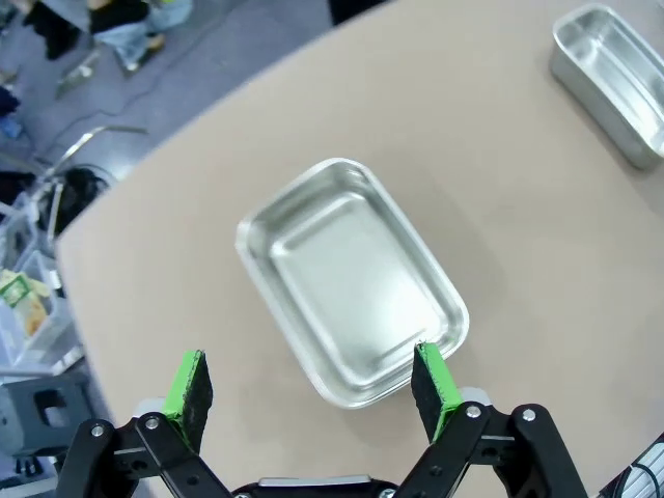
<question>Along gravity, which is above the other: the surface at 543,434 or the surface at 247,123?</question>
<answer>The surface at 543,434.</answer>
